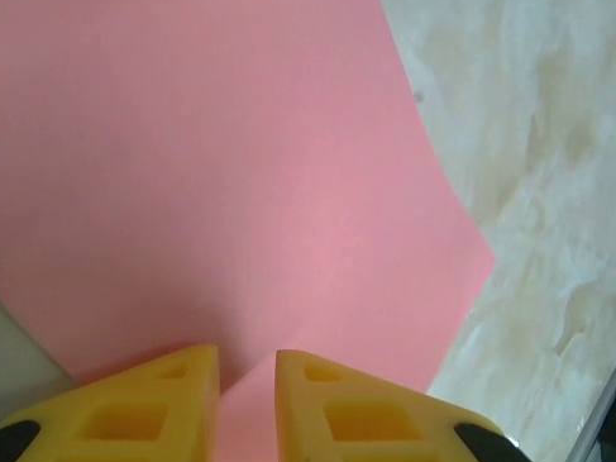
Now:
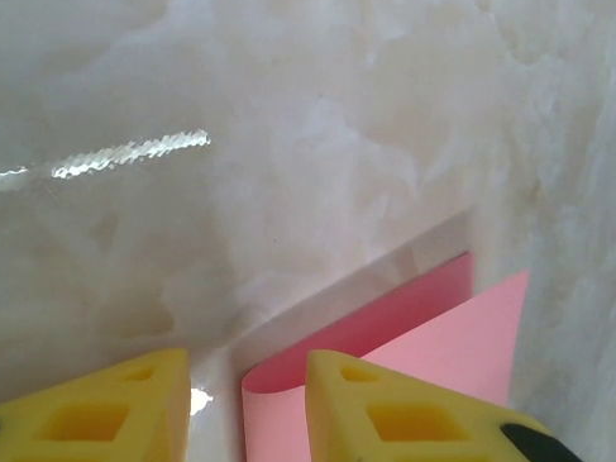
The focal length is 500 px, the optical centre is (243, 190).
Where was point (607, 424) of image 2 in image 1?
out of view
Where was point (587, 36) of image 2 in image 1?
out of view
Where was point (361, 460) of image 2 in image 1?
on the gripper
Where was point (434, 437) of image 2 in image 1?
on the gripper
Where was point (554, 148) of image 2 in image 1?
out of view
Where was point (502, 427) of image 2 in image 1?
on the gripper
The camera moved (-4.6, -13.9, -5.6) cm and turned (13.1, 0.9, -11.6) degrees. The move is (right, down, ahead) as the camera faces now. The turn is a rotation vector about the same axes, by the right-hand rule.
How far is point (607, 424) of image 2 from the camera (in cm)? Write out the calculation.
Same point in image 1: out of view, so can't triangulate
Depth ≈ 25.1 cm
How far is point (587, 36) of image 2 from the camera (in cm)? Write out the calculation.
Same point in image 1: out of view, so can't triangulate
Depth ≈ 19.8 cm
